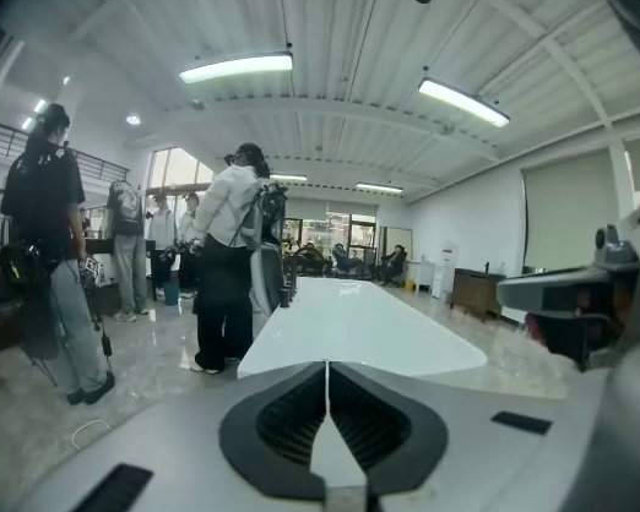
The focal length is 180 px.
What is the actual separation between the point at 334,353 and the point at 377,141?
3.727m

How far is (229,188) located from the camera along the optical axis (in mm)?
1025

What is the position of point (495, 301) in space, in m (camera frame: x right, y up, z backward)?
(3.091, -0.761, -2.436)

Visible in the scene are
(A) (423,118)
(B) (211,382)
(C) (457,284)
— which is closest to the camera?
(B) (211,382)

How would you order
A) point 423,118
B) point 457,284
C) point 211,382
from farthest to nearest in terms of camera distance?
point 457,284, point 423,118, point 211,382

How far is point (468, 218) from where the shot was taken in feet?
11.349

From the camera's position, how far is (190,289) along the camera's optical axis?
8.937ft

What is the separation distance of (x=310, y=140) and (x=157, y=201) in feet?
9.846

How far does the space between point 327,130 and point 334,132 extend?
0.422ft

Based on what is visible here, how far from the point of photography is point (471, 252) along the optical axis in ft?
10.979

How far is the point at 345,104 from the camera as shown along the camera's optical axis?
2.242 meters

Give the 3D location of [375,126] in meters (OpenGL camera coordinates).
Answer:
(0.910, 2.174, -2.700)

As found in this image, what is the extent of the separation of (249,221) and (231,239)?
157 mm

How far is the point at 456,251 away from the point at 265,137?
486.7 centimetres

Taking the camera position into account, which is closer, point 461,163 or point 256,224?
point 256,224

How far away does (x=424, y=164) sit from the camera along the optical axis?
3607 millimetres

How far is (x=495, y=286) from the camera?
7.937ft

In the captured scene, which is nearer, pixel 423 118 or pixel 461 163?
pixel 423 118

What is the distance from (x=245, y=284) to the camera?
1151mm

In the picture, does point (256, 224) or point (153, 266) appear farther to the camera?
point (153, 266)

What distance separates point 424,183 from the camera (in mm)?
4222

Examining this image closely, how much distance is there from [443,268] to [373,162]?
9.781 feet

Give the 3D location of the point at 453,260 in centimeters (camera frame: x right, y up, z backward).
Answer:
(316.3, -6.4, -383.8)
